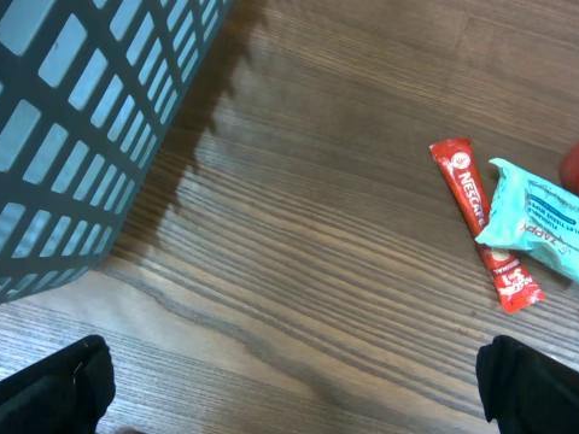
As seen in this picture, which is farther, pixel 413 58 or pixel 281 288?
pixel 413 58

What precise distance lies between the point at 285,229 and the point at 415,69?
0.188 meters

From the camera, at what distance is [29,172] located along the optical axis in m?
0.171

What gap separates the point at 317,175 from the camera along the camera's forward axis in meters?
0.333

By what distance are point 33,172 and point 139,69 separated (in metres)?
0.087

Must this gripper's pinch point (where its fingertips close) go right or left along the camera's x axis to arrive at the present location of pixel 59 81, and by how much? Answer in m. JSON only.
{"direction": "left", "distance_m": 0.097}

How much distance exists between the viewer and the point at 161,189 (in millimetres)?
328

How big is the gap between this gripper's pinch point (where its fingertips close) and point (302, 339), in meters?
0.226

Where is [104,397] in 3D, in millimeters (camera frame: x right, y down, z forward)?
(-44, 43, 94)

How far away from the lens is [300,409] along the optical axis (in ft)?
0.997

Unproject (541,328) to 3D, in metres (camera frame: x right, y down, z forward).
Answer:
(0.210, 0.093, 0.317)

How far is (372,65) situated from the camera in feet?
1.149

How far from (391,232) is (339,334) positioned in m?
0.095

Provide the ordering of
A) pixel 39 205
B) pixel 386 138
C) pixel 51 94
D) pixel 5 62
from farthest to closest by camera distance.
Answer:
1. pixel 386 138
2. pixel 39 205
3. pixel 51 94
4. pixel 5 62

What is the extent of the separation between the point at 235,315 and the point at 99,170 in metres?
0.150

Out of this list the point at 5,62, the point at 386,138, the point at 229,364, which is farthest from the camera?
the point at 386,138

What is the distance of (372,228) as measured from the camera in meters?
0.327

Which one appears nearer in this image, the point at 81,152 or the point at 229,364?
the point at 81,152

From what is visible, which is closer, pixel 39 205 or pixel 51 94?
pixel 51 94

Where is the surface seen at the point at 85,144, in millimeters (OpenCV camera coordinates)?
(-106, -38, 206)

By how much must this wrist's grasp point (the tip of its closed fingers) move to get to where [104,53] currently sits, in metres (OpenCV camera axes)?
(-0.088, -0.110, 0.089)

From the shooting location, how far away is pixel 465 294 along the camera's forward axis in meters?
0.320

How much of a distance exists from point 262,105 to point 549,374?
1.007 ft

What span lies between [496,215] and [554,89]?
0.486ft

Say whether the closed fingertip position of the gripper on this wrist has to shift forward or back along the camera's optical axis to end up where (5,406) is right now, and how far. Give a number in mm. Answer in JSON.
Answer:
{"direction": "back", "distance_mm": 31}

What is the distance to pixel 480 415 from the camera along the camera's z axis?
30.5 centimetres

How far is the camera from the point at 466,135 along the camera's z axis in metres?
0.342
